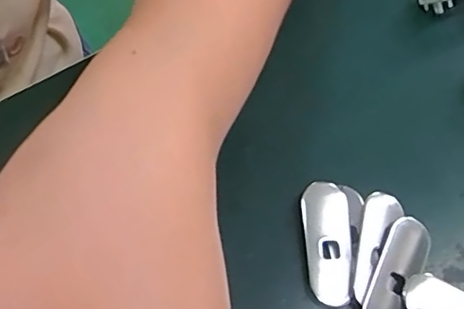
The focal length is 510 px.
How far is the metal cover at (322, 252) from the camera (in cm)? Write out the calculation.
Endpoints: (322, 181), (334, 307)
True span ≈ 5.1 cm
Span in the image = √((334 - 322)² + (307 - 181)²) = 127 px
Distance = focal length × true span / span in the image = 510 × 5.1 / 127 = 20.5 cm
